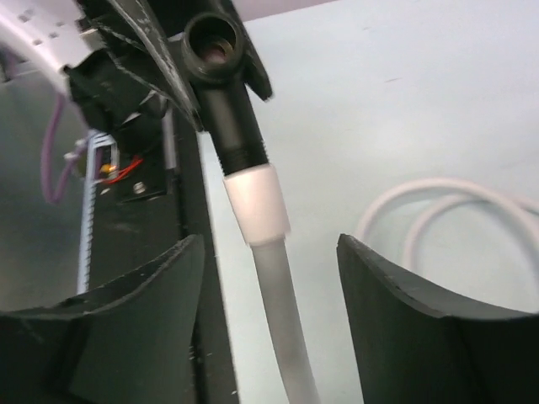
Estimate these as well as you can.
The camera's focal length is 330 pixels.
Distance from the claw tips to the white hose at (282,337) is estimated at 4.2 centimeters.
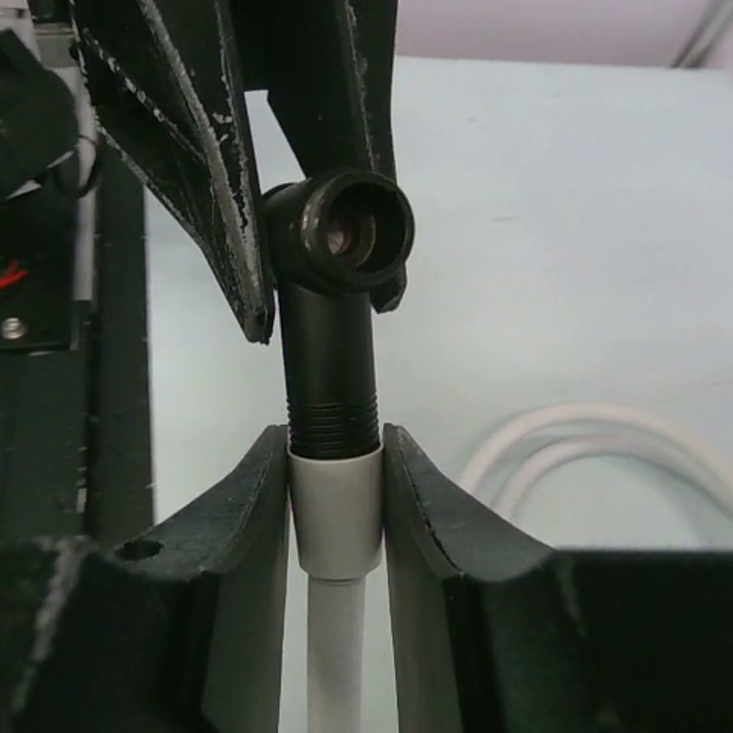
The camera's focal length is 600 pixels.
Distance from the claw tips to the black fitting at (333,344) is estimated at 3.7 centimeters.
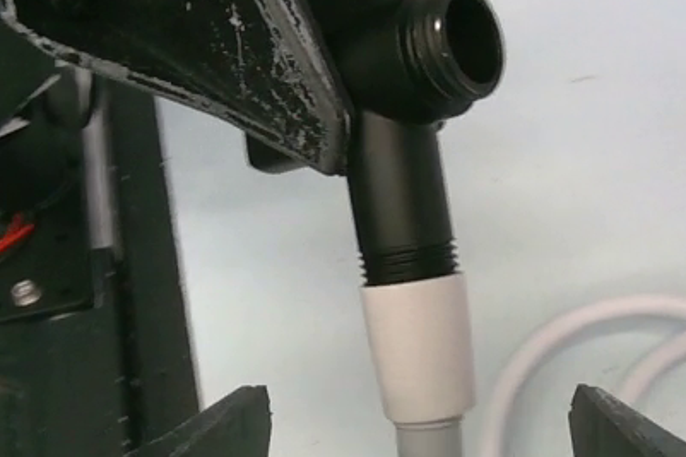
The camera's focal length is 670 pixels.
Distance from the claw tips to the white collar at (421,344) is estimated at 2.3 centimeters.
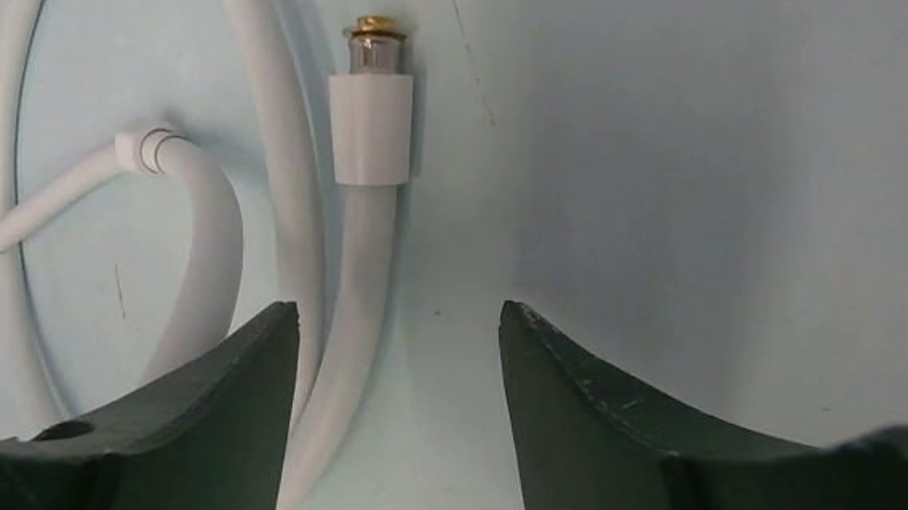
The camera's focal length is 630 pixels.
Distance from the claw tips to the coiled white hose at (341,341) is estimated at 4.1 centimeters.
